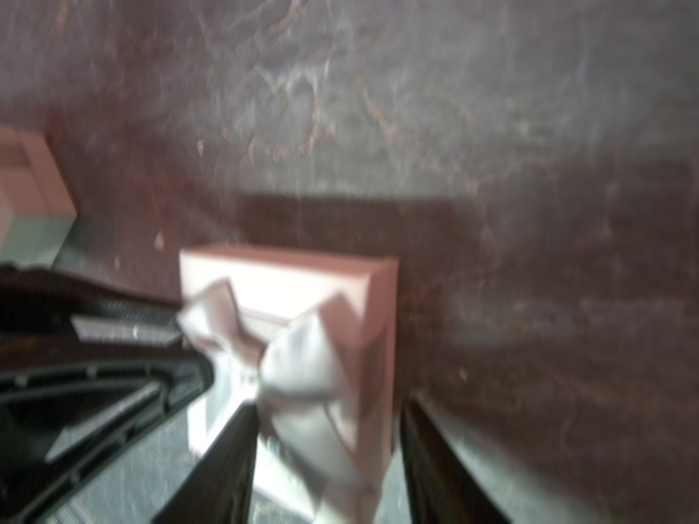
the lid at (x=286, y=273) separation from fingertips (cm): 4.6
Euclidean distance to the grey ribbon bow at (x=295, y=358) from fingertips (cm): 2.8
